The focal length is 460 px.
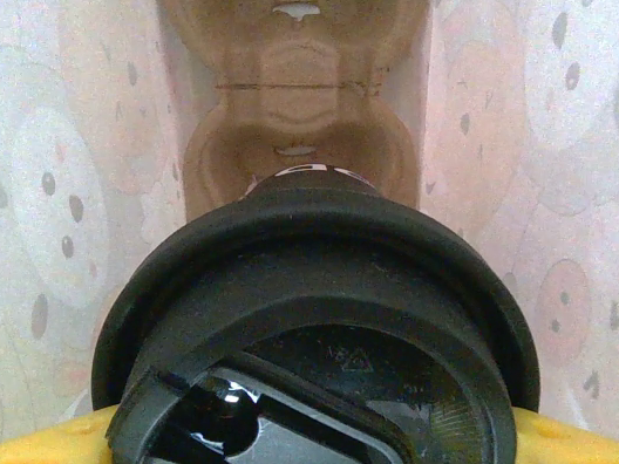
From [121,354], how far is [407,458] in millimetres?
55

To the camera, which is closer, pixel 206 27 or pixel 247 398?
pixel 247 398

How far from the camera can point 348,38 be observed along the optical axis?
22.9cm

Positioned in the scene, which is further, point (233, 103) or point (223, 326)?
point (233, 103)

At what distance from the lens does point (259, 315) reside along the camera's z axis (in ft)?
0.215

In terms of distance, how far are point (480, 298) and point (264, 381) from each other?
4.1cm

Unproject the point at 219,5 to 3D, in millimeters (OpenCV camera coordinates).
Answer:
(-41, -104, 217)

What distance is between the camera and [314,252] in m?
0.076

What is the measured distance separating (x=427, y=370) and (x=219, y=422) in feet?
0.113

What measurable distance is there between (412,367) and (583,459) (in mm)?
29

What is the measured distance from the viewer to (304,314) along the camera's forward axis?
6.6 cm

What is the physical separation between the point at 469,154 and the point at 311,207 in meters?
0.111

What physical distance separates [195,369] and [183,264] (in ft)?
0.067

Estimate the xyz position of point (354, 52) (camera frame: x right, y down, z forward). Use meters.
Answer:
(0.022, -0.088, 0.230)

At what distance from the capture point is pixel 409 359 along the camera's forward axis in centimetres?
7.1

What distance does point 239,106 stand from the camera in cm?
22.4

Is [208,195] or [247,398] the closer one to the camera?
[247,398]

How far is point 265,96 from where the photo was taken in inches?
8.83

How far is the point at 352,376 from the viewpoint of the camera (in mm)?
73

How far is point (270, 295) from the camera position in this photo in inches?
2.64

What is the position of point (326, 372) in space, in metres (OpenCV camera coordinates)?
(0.003, 0.022, 0.073)
